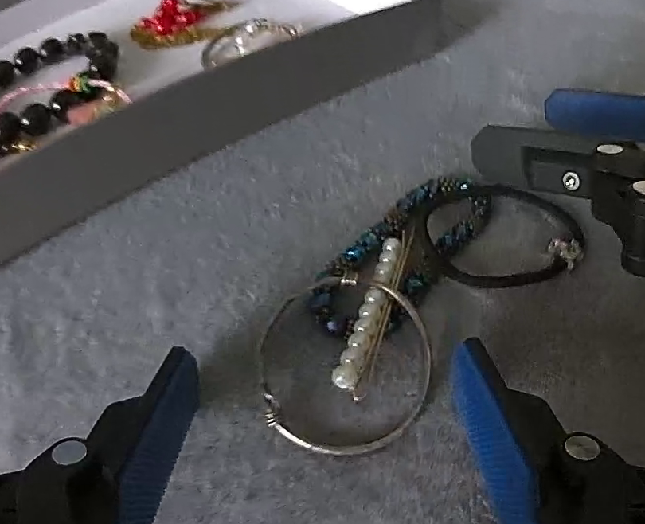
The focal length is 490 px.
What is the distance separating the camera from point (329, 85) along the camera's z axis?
0.637 ft

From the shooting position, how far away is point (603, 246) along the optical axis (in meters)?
0.154

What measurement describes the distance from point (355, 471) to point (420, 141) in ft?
0.416

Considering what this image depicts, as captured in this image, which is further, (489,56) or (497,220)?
(489,56)

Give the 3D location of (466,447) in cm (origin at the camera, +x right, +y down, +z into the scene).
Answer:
(3.6, 4.7, 11.4)

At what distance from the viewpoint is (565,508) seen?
6.3 cm

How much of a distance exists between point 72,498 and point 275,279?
91mm

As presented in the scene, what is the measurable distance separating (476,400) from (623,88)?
0.710 feet

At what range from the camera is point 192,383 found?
0.375 feet

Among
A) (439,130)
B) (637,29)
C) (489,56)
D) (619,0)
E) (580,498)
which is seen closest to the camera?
(580,498)

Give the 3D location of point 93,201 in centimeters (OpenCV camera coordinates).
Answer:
(-7.8, -2.0, 15.4)

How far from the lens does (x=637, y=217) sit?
0.281ft

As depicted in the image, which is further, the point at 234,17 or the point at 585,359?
the point at 234,17

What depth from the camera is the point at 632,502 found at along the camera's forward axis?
2.48 inches

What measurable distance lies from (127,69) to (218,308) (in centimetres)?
14.6

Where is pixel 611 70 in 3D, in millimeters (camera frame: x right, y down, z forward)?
(168, -108, 233)

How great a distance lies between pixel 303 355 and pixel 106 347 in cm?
5.6

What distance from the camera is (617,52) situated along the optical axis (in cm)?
24.9

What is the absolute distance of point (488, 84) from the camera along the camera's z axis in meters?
0.213

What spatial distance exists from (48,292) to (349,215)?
0.333 feet

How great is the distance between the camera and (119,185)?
15.7cm

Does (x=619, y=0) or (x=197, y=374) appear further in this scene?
(x=619, y=0)

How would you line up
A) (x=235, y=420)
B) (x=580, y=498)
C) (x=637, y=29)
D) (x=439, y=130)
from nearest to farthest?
(x=580, y=498) < (x=235, y=420) < (x=439, y=130) < (x=637, y=29)
